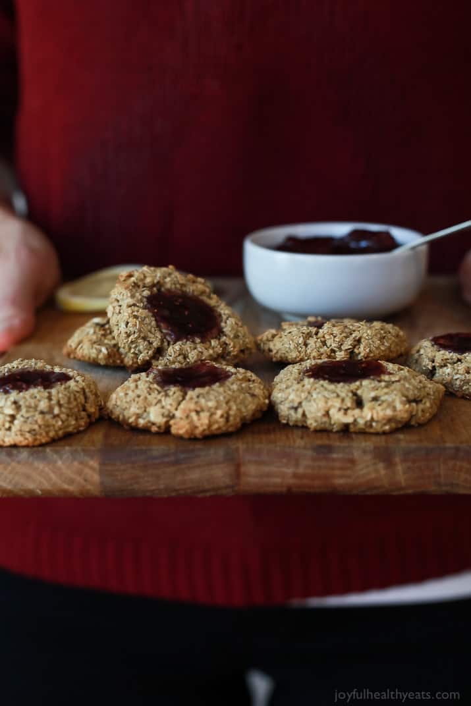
Sanity check: how long is the golden brown cookie at column 354, row 395 really? Use inches. 2.7 inches.
nearer the camera? the lemon slice at column 90, row 290 or the golden brown cookie at column 354, row 395 The golden brown cookie.
Okay, and how long is the white ceramic bowl at column 332, row 273? Use inches. 3.6 inches.
How far apart, point to point, are the white ceramic bowl at column 332, row 273 and the lemon slice at column 90, row 290? Use inches. 5.4 inches.
